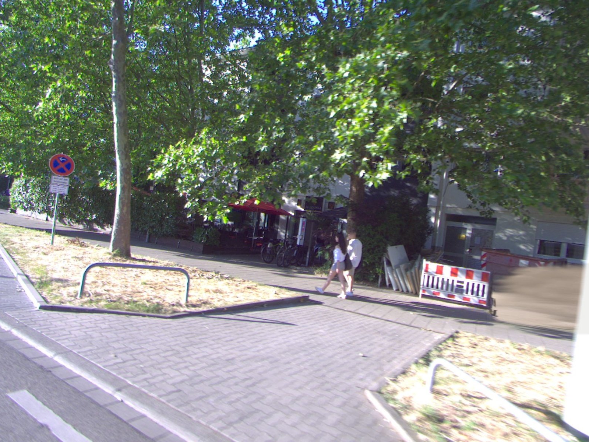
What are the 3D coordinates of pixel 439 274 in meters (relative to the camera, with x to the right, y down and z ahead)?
(4.20, 1.49, 10.37)

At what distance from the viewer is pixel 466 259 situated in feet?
53.3

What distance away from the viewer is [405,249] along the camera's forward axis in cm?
1316

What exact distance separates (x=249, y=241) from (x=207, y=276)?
1139 centimetres

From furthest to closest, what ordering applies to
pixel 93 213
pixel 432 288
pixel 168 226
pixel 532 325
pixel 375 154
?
1. pixel 93 213
2. pixel 168 226
3. pixel 432 288
4. pixel 532 325
5. pixel 375 154

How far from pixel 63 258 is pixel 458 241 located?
15131 millimetres

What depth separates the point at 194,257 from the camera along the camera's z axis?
1433 cm

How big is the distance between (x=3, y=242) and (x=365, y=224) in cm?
1015

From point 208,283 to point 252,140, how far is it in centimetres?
384

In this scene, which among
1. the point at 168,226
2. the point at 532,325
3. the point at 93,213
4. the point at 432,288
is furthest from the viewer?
the point at 93,213

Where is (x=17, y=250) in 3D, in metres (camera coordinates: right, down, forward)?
(-6.83, 0.70, 9.13)

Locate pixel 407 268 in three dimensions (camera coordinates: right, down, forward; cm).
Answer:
(372, 151, 1181)

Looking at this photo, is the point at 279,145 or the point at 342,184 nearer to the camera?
the point at 279,145

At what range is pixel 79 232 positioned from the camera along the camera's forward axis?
60.3 feet

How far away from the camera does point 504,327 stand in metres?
7.98

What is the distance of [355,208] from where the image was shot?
11.9 metres

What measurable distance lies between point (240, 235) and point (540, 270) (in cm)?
1225

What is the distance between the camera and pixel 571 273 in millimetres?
13803

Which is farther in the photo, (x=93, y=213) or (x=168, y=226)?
(x=93, y=213)

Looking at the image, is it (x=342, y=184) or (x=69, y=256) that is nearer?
(x=69, y=256)

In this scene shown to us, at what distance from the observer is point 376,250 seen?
11463 mm

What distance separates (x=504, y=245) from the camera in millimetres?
15140

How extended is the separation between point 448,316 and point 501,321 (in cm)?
135
